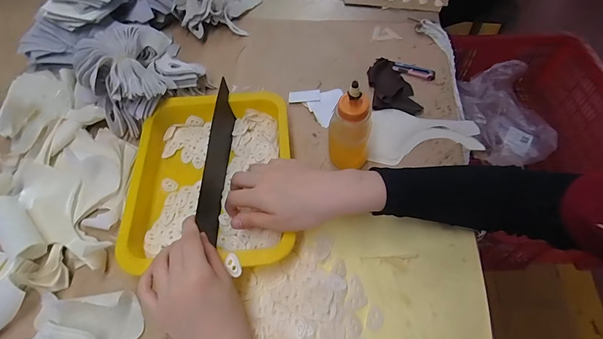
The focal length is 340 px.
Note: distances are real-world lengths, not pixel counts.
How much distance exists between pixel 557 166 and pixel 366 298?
2.693 feet

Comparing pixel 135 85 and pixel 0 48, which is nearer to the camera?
pixel 135 85

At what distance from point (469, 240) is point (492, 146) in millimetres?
540

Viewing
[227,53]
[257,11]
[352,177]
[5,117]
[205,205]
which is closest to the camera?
[352,177]

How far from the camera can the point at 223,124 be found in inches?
18.77

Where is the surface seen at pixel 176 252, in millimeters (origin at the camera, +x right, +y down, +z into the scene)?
(-121, 80, 328)

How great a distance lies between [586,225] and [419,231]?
0.156m

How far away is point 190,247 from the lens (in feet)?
1.059

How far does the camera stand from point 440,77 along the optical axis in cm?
55.0

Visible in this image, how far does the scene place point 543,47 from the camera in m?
0.937

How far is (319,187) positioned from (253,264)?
0.352 ft

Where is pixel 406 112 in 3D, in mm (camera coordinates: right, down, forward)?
(156, -85, 507)

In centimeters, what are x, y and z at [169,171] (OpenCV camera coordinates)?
(-18.0, 0.2, 46.6)

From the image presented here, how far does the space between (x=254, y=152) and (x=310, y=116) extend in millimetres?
106

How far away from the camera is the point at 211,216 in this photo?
0.414 m

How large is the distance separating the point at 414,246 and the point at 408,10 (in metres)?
0.534

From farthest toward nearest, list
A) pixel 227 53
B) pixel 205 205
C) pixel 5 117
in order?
1. pixel 227 53
2. pixel 5 117
3. pixel 205 205

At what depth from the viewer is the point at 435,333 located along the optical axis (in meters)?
0.351

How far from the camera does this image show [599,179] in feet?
1.001

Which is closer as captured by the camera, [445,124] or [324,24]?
[445,124]

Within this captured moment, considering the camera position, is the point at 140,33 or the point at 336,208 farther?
the point at 140,33

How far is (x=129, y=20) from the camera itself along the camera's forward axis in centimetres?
60.1

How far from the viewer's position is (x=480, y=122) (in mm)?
834
